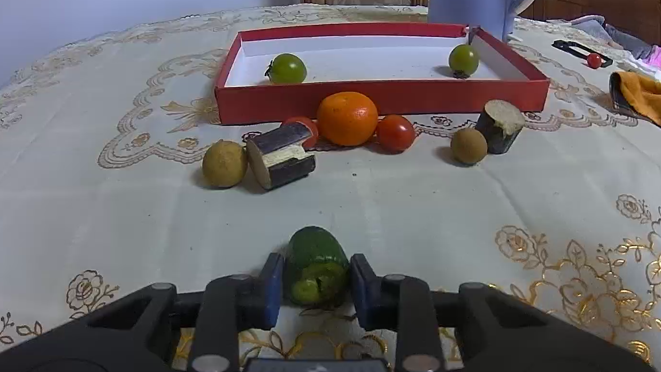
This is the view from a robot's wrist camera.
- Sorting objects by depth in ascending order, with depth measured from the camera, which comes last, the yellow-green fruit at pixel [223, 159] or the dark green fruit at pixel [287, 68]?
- the dark green fruit
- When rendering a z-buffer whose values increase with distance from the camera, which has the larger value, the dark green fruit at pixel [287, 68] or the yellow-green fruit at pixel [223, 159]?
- the dark green fruit
